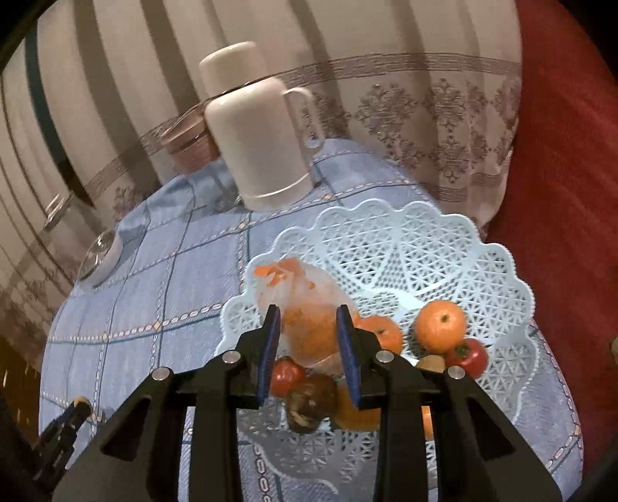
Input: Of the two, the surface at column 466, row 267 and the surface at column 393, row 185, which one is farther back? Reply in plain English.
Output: My answer is the surface at column 393, row 185.
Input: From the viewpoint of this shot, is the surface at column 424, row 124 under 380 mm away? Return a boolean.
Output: false
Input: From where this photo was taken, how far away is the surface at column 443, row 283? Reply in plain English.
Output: Close to 174 mm.
